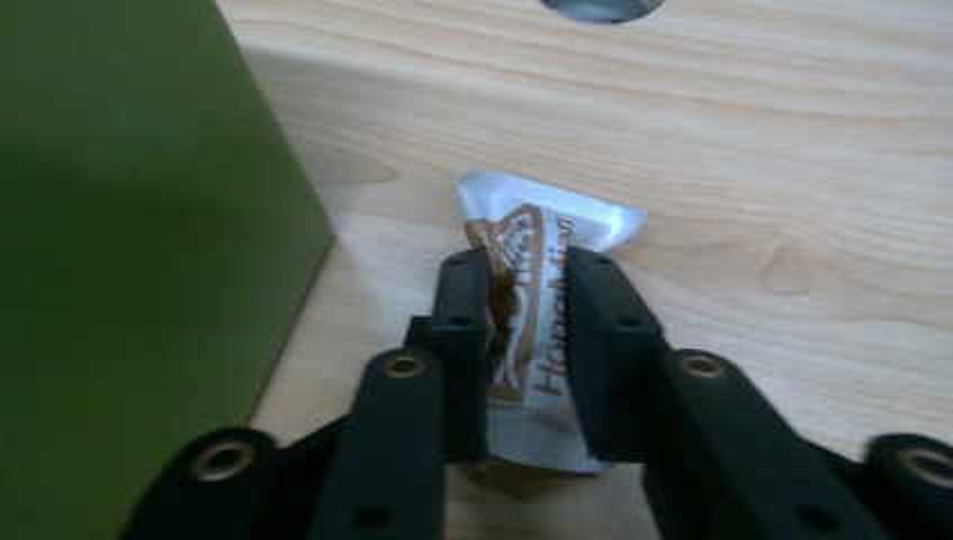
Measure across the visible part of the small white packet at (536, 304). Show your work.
Real size ≈ 5.6 cm
Endpoints: (512, 460), (554, 188)
Size in the image = sqrt((554 - 512)^2 + (460 - 188)^2) = 275 px
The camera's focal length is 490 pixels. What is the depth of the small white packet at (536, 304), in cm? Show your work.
Distance from the camera = focal length * real size / size in the image = 490 * 5.6 / 275 = 10.0 cm
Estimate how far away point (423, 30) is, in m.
0.168
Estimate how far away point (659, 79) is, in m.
0.154
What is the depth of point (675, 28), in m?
0.165
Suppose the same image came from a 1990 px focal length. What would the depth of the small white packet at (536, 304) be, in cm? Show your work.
Distance from the camera = focal length * real size / size in the image = 1990 * 5.6 / 275 = 40.5 cm
